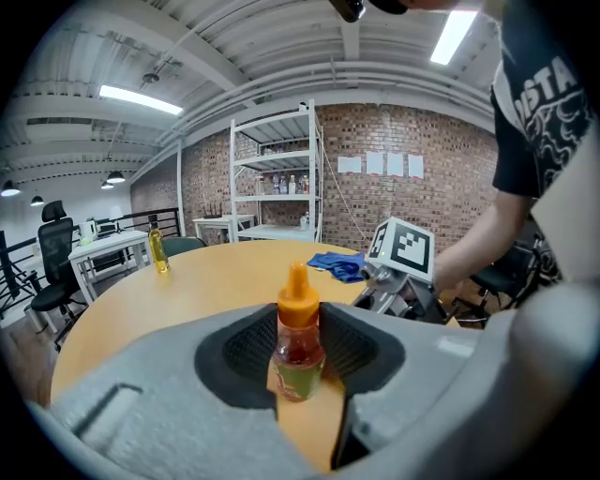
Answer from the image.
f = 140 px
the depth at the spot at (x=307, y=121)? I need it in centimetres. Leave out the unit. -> 129.2
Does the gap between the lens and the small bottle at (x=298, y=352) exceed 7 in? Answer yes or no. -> No
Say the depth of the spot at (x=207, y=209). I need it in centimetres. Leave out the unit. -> 254.7
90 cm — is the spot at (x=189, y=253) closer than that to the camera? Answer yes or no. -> Yes
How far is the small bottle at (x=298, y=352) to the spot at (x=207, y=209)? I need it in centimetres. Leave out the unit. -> 311.7
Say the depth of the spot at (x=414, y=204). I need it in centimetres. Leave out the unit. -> 153.3
